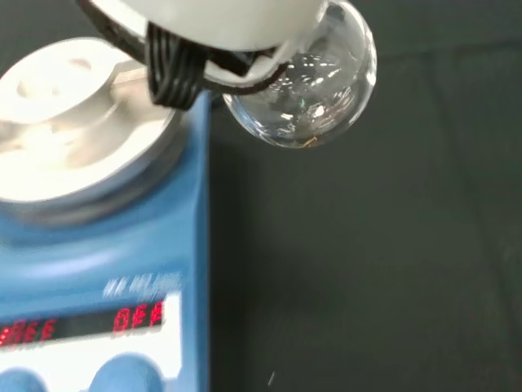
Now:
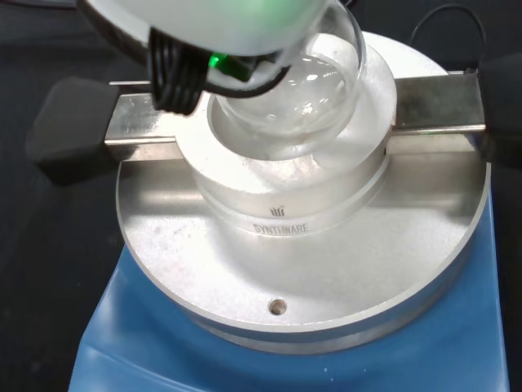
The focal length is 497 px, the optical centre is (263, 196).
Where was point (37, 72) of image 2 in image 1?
out of view
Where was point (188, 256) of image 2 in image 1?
[5, 173]
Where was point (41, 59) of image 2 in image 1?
out of view
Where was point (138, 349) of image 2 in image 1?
out of view
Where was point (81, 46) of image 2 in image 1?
out of view
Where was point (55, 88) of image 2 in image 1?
out of view
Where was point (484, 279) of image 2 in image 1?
[191, 167]
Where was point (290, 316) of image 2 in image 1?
[63, 185]
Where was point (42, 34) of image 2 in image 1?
out of view
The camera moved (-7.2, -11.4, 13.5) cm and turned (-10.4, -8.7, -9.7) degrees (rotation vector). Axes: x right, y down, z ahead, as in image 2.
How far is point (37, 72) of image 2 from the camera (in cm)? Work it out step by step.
In image 1: out of view, so can't triangulate
Depth by eye ≈ 39.6 cm
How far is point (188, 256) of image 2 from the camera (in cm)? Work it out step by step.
In image 1: (5, 173)
Lens distortion: small
With the camera's turn undone = (5, 173) rotated by (10.4, 8.7, 9.7) degrees = (102, 49)
Shift in y = 49 - 256 = -207 px
Pixels from centre = 49 - 196 = -147 px
Depth = (focal length × move down - pixels from centre × move ahead) / shift = (497 × (-11.4) - (-147) × 13.5) / (-207) = (-5665.8 - (-1984.5)) / (-207) = -3681.3 / (-207) = 17.8 cm
